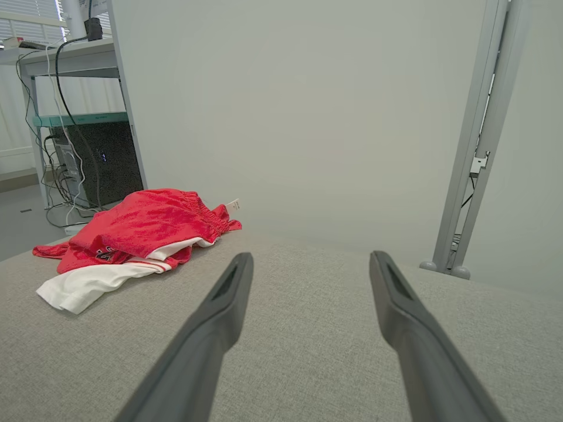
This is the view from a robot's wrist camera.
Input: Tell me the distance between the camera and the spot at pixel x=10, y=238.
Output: 1472 millimeters
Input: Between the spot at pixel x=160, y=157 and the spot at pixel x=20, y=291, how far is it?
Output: 708 millimeters
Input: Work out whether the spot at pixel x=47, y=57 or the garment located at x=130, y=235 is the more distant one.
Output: The spot at pixel x=47, y=57
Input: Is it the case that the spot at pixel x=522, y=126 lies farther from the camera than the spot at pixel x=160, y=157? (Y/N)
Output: N
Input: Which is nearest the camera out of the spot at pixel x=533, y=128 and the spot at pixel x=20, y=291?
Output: The spot at pixel x=20, y=291
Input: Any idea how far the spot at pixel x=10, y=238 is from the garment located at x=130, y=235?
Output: 1576 millimeters
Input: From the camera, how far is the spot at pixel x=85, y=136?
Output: 1639 millimeters
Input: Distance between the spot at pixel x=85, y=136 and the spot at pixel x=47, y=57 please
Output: 498 millimeters
